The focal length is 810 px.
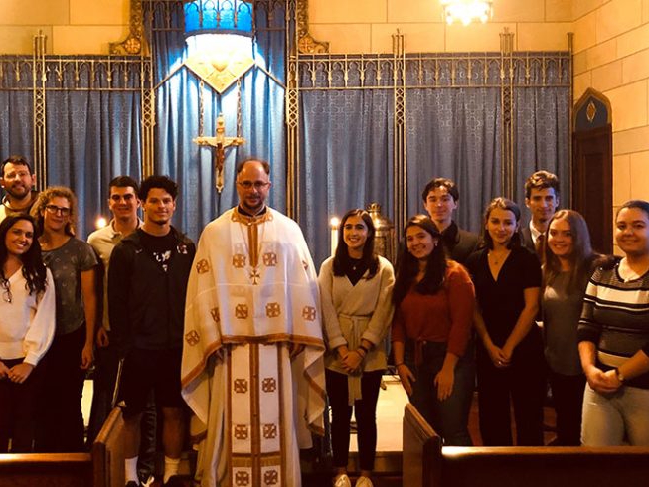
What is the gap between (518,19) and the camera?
608 centimetres

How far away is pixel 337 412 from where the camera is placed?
11.1 feet

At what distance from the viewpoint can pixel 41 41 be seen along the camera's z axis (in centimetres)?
569

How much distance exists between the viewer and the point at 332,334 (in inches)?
130

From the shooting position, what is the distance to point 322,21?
6014 millimetres

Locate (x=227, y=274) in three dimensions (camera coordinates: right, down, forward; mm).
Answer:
(-380, 122, 3162)

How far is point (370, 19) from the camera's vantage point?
19.8 feet

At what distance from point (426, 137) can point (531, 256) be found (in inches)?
108

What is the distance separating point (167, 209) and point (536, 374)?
1.63 m

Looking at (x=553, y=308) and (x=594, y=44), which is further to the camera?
(x=594, y=44)

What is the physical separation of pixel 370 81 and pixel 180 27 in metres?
1.43

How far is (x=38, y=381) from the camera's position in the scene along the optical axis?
311 cm

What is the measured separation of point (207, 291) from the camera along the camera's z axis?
3152 mm

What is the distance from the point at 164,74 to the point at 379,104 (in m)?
1.57

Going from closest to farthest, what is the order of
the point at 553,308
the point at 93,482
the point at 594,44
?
the point at 93,482
the point at 553,308
the point at 594,44

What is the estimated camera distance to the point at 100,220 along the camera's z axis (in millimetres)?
5495

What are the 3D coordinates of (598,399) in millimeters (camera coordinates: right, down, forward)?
(944, 538, 2913)

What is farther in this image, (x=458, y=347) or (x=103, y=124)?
(x=103, y=124)

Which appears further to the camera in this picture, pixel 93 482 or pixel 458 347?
pixel 458 347

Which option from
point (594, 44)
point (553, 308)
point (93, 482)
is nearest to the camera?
point (93, 482)

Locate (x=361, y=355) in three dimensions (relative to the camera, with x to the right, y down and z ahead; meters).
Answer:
(0.15, 0.45, 3.31)

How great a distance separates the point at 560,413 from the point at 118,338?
1780 millimetres

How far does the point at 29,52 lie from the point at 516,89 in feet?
11.6
